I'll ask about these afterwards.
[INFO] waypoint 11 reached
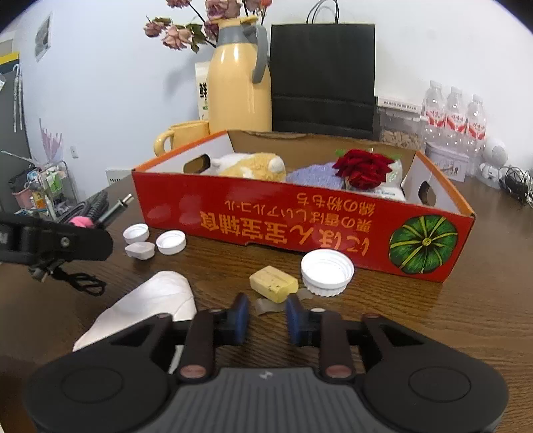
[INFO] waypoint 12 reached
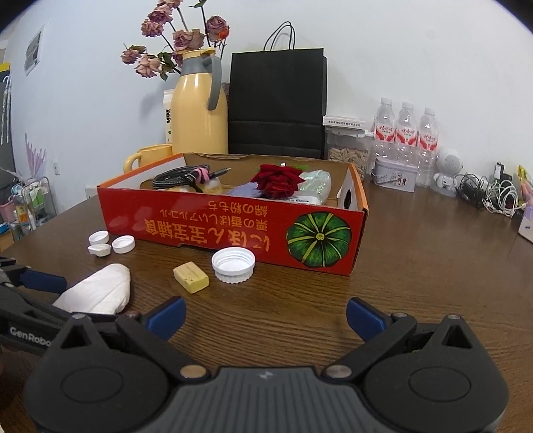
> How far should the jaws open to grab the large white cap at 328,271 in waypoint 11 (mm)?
~40 mm
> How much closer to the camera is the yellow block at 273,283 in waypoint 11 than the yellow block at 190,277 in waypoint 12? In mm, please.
40 mm
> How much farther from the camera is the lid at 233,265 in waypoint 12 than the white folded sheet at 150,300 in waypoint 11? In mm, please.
59 mm
